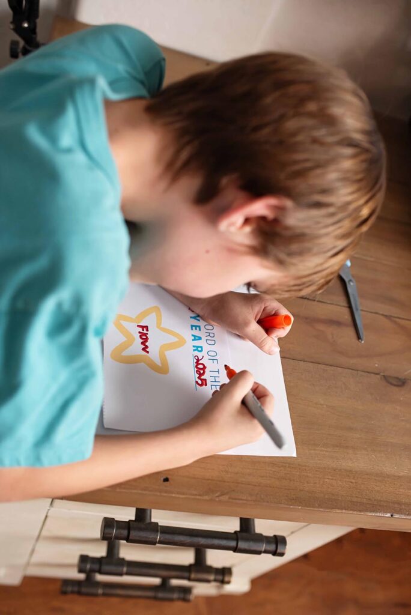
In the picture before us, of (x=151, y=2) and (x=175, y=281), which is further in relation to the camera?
(x=151, y=2)

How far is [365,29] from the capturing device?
1.11 metres

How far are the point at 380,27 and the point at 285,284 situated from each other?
0.75 metres

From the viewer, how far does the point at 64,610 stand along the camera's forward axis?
1175 mm

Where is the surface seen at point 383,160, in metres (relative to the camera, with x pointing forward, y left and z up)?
(0.53, -0.16, 0.13)

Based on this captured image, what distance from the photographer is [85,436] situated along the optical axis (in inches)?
21.3

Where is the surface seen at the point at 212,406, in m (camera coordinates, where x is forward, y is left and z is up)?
(0.64, -0.01, -0.11)

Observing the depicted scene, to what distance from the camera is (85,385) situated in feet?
1.70

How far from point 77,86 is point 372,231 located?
654 mm

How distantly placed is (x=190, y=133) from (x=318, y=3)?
0.74m

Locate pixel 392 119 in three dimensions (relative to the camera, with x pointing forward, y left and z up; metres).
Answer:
(1.21, -0.39, 0.39)

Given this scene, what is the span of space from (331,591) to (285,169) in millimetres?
1199

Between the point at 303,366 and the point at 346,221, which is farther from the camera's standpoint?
the point at 303,366

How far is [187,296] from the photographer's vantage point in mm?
772

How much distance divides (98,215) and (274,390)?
1.21 ft

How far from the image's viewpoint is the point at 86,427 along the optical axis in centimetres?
54

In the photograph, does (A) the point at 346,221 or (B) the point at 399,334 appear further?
(B) the point at 399,334

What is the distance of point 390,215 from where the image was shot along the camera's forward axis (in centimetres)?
102

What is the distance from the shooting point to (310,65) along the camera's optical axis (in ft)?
1.62

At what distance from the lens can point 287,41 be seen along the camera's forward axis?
1.12 m

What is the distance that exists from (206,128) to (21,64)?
23 cm

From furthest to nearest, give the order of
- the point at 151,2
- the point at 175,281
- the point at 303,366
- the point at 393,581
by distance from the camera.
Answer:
1. the point at 393,581
2. the point at 151,2
3. the point at 303,366
4. the point at 175,281

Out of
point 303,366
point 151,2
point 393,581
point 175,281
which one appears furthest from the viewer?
point 393,581
